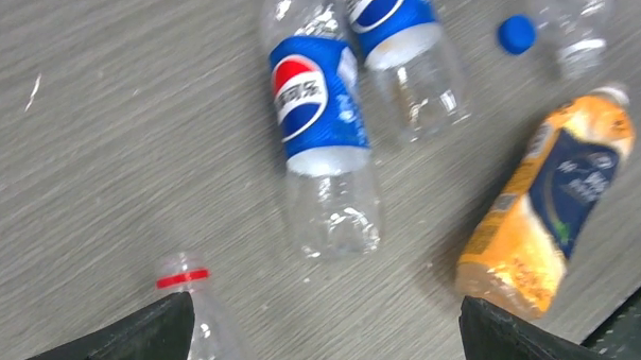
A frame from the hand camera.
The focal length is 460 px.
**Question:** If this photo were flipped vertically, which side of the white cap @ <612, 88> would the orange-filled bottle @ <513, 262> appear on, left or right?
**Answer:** Left.

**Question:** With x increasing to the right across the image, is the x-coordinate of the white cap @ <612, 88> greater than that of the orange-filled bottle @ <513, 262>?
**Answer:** Yes.

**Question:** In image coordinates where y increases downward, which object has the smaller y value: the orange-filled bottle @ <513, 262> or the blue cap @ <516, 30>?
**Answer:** The blue cap.

